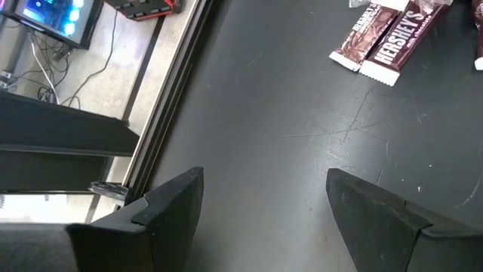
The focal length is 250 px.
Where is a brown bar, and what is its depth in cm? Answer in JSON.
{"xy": [383, 65], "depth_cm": 22.1}
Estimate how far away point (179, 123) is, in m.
0.339
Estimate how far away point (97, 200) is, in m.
1.725
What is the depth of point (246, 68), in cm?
30.0
